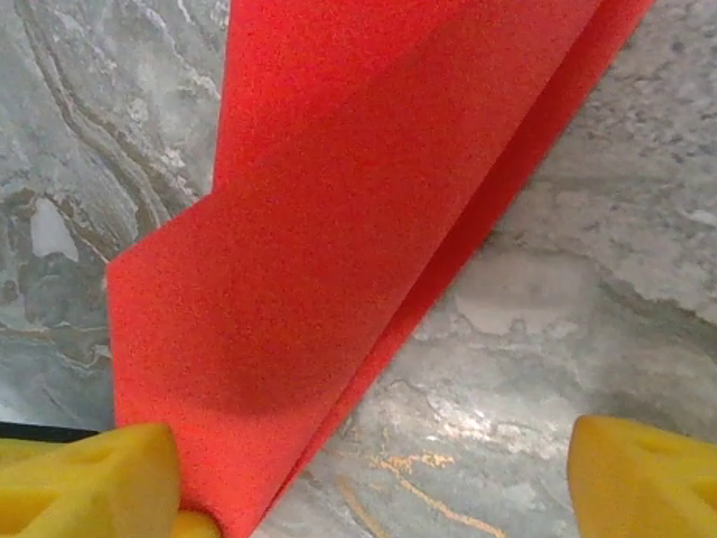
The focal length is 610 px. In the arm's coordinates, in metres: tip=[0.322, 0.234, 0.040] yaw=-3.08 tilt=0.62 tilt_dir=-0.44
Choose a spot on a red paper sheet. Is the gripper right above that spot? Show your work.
Red paper sheet: pixel (243, 293)
Spot straight below the gripper: (442, 390)
Gap right in the picture: about -0.024 m
Gap up in the picture: about 0.022 m
Picture right, in the arm's axes = (cos(yaw), sin(yaw)) = (cos(-3.08), sin(-3.08)) = (-0.998, -0.062)
Picture up, in the arm's axes = (-sin(yaw), cos(yaw)) = (0.062, -0.998)
Move = gap right * picture right + gap up * picture up = -0.024 * (-0.998, -0.062) + 0.022 * (0.062, -0.998) = (0.025, -0.020) m
Goal = tip + move = (0.322, 0.234) + (0.025, -0.020) = (0.347, 0.214) m
Length of the move = sqrt(0.025^2 + (-0.020)^2) = 0.032 m
Lined up (within 0.02 m)? 0.032 >= 0.02, so no
